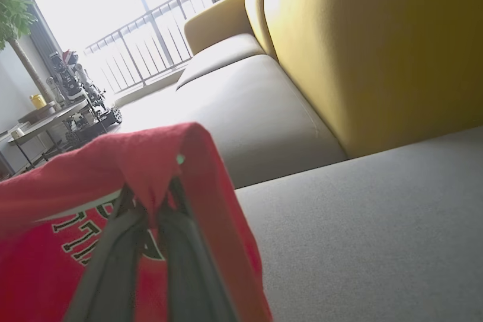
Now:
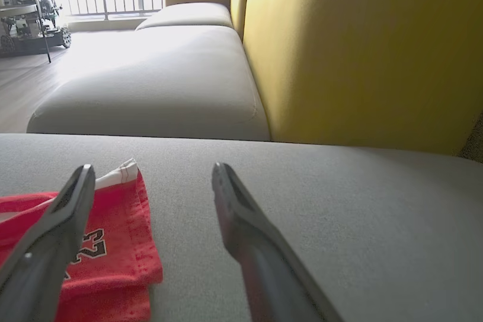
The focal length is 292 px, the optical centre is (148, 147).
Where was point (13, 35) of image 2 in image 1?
[74, 129]
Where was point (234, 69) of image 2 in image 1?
[282, 97]
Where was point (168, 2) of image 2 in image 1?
[194, 50]
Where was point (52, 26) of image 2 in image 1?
[103, 110]
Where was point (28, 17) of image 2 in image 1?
[82, 110]
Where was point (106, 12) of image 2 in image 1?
[143, 79]
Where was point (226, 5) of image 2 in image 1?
[249, 32]
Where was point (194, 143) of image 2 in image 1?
[270, 188]
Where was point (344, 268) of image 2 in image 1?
[452, 271]
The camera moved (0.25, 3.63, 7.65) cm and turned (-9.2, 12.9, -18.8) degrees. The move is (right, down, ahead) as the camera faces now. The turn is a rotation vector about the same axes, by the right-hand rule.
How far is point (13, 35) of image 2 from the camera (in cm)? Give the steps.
Match in image 1: (74, 129)
Lens distortion: small
Corrected for the turn = (74, 129) rotated by (9.2, -12.9, 18.8) degrees = (15, 40)
Parallax in y = 40 − 35 = 5 px, too small to triangulate
Depth by eye ≈ 298.8 cm
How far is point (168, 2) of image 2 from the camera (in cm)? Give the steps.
Match in image 1: (194, 50)
Lens distortion: small
Corrected for the turn = (194, 50) rotated by (9.2, -12.9, 18.8) degrees = (168, 9)
Parallax in y = 9 − 2 = 7 px, too small to triangulate
Depth by eye ≈ 265.2 cm
